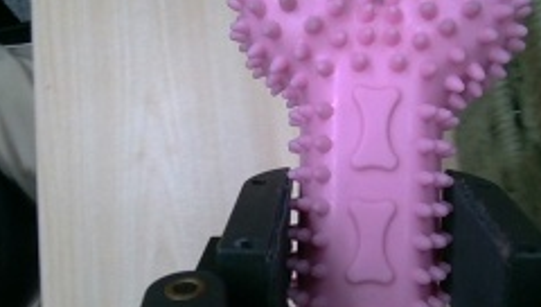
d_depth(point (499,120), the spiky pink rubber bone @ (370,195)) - 16.7 centimetres
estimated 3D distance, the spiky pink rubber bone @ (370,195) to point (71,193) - 24.4 centimetres
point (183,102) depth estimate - 28.4 centimetres
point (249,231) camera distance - 7.3 centimetres
